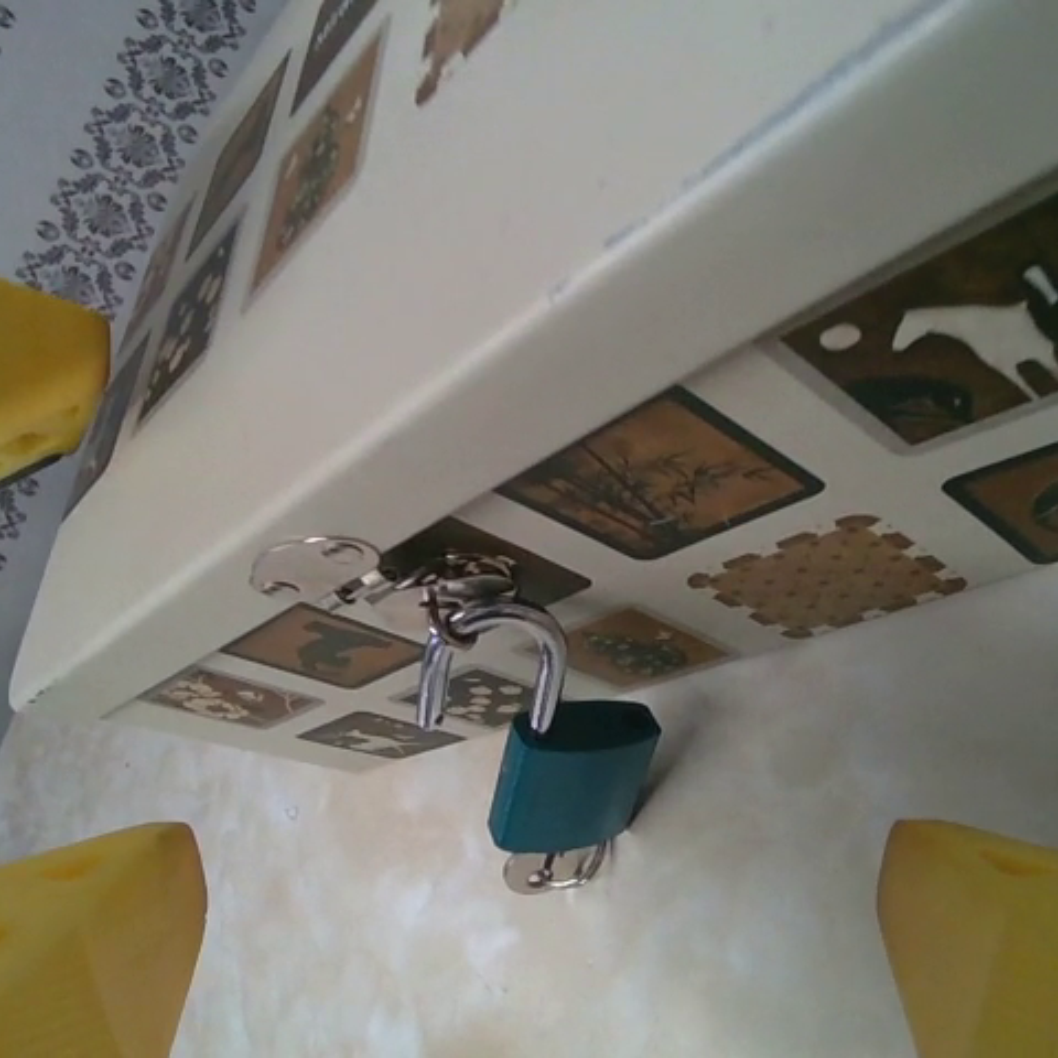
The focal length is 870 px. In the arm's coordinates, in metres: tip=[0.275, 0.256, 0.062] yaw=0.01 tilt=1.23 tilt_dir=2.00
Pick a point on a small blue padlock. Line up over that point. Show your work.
Small blue padlock: pixel (574, 770)
Spot straight below the gripper: (816, 921)
Error right in the picture ≈ -0.025 m
Error up in the picture ≈ 0.023 m
Picture right, in the arm's axes = (cos(yaw), sin(yaw)) = (cos(0.01), sin(0.01)) = (1.000, 0.010)
Picture up, in the arm's axes = (-sin(yaw), cos(yaw)) = (-0.010, 1.000)
Move = error right · picture right + error up · picture up = -0.025 · (1.000, 0.010) + 0.023 · (-0.010, 1.000) = (-0.025, 0.023) m
Goal = tip + move = (0.275, 0.256) + (-0.025, 0.023) = (0.250, 0.279) m
Length of the move = √((-0.025)² + 0.023²) = 0.034 m
Already lined up (within 0.02 m)? 0.034 ≥ 0.02, so no
